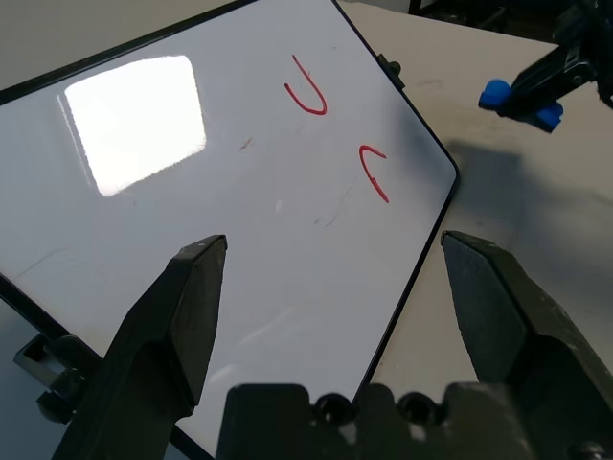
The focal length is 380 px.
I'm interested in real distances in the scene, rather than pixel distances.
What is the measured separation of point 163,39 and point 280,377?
17.9cm

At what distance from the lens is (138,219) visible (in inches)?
6.18

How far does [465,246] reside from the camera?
10.6cm

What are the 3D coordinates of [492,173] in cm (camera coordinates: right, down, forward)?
(17.1, -5.4, 34.8)

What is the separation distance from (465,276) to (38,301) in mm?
140

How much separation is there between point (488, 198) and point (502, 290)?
0.866 ft

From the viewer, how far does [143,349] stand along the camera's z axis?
0.229ft

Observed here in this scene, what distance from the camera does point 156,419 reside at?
0.239 ft

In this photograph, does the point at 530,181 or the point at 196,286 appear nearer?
the point at 196,286

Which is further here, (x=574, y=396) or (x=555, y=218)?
(x=555, y=218)

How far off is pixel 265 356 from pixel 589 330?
0.668 ft

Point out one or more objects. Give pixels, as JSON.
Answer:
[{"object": "board", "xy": [239, 163]}]

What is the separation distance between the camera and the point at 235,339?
168 millimetres

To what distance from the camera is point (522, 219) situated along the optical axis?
1.002 ft

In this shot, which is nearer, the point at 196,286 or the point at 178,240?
the point at 196,286

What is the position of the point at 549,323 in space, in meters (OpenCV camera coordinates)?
(0.049, 0.019, 0.077)

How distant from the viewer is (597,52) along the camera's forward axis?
247mm

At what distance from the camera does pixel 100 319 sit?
0.139 m
